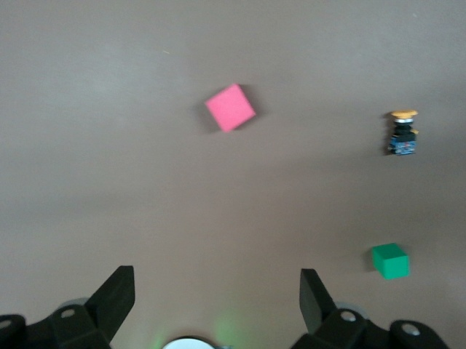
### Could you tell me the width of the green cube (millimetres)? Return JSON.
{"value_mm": 69}

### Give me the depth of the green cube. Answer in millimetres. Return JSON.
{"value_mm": 567}

